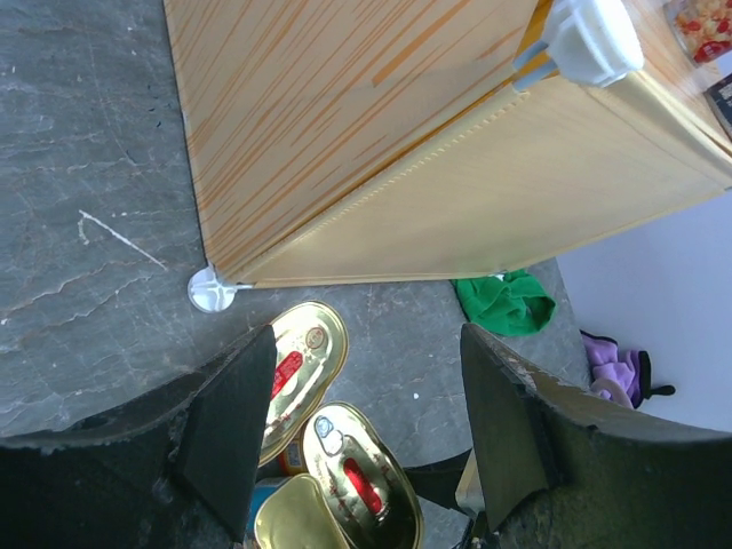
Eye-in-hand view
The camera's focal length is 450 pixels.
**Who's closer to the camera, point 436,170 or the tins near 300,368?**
Point 436,170.

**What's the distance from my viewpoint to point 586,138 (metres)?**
0.220 m.

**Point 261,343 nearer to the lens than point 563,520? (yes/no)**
No.

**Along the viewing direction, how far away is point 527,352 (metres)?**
0.657 m.

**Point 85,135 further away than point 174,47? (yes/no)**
No.

